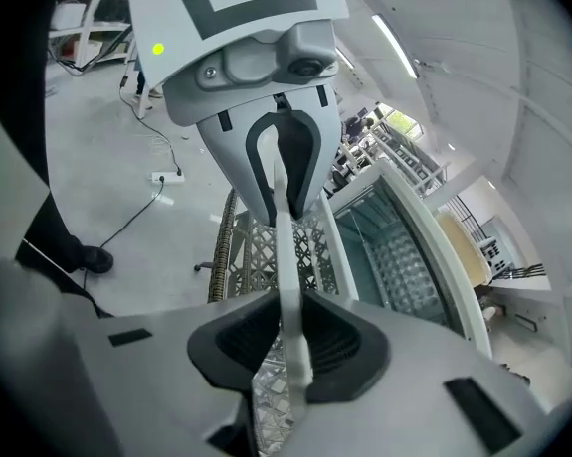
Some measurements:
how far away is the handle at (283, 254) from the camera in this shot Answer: Roughly 126 mm from the viewpoint.
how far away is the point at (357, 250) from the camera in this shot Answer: Roughly 447 mm from the viewpoint.
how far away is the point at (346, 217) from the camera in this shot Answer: Roughly 364 mm from the viewpoint.
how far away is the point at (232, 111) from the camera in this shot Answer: Roughly 79 mm from the viewpoint.
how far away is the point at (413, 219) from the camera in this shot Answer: Roughly 199 mm from the viewpoint.
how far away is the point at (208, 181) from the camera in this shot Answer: Roughly 1109 mm from the viewpoint.
